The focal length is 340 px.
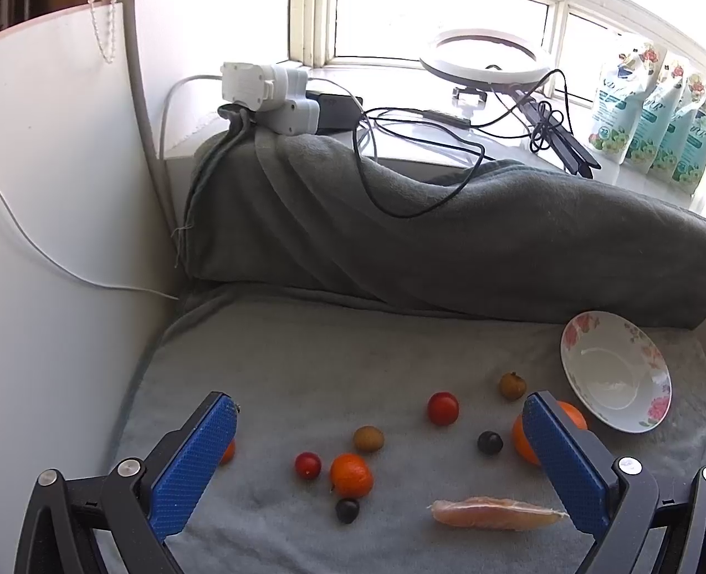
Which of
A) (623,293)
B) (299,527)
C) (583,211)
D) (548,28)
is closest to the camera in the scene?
(299,527)

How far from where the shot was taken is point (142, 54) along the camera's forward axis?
25.1 cm

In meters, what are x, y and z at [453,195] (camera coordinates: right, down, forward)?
(0.088, -0.081, 0.285)

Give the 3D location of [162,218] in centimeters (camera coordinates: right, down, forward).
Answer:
(-24.3, -8.7, 38.0)

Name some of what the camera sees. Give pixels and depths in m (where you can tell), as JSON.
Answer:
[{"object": "grey towel", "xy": [303, 359], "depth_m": 0.369}, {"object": "pale fruit segment", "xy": [494, 513], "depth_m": 0.217}, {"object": "white wall", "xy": [27, 259]}]

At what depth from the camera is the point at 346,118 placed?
1.138ft

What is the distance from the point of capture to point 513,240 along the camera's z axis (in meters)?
0.310

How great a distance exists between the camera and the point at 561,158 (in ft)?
1.083

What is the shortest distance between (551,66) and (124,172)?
676 mm

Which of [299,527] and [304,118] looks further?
[304,118]

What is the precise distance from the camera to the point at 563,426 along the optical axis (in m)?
0.079

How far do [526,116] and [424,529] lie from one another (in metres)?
0.508

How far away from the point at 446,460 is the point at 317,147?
0.321 meters

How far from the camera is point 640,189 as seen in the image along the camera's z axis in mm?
345

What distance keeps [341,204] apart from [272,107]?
128 mm

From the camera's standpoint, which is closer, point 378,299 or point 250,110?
point 250,110

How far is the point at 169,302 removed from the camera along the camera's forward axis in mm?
404

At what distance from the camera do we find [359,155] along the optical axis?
0.953 feet
